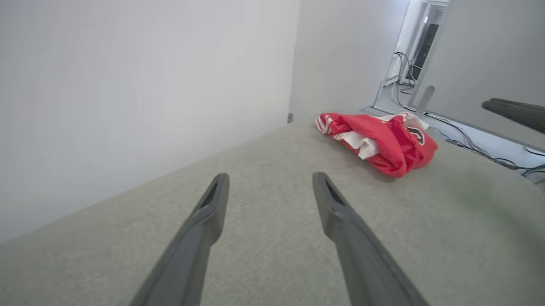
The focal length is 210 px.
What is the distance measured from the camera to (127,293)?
6.94 inches

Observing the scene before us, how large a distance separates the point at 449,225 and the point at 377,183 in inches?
3.92

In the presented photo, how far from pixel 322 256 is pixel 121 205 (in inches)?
10.08

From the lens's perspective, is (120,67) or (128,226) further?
(120,67)

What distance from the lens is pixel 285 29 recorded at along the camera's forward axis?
1.688 ft

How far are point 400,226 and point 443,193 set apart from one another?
117mm

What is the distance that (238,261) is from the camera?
0.667ft

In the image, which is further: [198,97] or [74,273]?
[198,97]

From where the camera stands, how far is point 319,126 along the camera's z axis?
1.460 ft

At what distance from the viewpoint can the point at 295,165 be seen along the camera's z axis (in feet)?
1.107

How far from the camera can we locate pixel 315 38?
1.988ft

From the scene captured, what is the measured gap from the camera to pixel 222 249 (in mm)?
213

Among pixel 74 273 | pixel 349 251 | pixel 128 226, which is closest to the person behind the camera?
pixel 349 251

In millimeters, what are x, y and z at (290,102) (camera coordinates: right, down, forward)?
(57, -192, 654)

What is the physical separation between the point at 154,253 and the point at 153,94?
30.2 centimetres

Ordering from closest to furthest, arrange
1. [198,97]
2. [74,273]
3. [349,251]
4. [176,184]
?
[349,251], [74,273], [176,184], [198,97]

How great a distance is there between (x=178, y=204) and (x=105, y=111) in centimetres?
22.4

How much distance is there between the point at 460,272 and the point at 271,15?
56.7cm

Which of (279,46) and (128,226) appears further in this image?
(279,46)

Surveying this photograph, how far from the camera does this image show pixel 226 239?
0.733ft

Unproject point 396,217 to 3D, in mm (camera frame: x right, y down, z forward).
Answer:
(156, 69, 259)

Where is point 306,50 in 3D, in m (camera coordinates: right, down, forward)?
(0.101, -0.331, 0.605)

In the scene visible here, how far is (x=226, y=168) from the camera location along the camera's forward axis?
0.332 m
